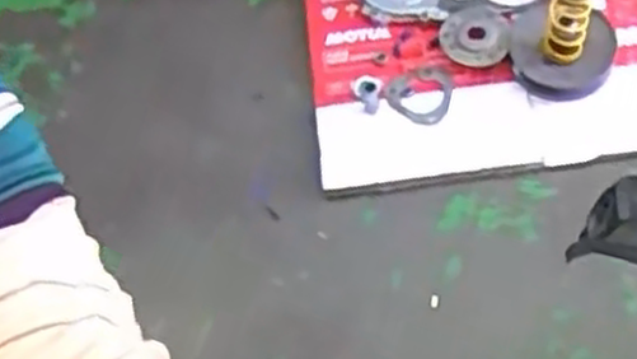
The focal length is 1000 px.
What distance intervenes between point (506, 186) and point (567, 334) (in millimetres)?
230

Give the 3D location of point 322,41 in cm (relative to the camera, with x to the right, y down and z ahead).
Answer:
(0.8, -21.1, 153.8)

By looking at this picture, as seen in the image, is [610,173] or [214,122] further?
[214,122]

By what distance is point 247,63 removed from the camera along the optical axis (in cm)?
161.1

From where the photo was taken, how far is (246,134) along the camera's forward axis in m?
1.561

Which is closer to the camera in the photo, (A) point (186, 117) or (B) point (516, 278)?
(B) point (516, 278)

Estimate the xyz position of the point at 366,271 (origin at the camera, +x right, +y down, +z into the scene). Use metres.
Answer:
(0.069, 0.130, 1.405)

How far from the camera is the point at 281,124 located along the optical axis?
155.5 centimetres

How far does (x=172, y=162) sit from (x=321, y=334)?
366mm

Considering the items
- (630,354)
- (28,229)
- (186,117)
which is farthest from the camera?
(186,117)

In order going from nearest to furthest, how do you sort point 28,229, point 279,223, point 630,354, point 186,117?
1. point 28,229
2. point 630,354
3. point 279,223
4. point 186,117

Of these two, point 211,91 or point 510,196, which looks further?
point 211,91

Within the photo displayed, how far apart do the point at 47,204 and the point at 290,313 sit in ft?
3.363

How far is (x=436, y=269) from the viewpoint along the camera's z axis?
1397mm

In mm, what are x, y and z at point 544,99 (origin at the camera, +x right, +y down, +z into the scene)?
(340, -120, 1470)

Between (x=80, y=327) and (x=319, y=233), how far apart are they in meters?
1.087

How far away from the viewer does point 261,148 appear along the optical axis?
1.533 m

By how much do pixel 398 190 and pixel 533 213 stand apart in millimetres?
198

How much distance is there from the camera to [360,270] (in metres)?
1.407

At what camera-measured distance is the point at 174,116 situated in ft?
5.230

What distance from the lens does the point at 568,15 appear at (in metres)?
1.412

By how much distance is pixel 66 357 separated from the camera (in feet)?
1.132

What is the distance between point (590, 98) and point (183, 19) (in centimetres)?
66.8
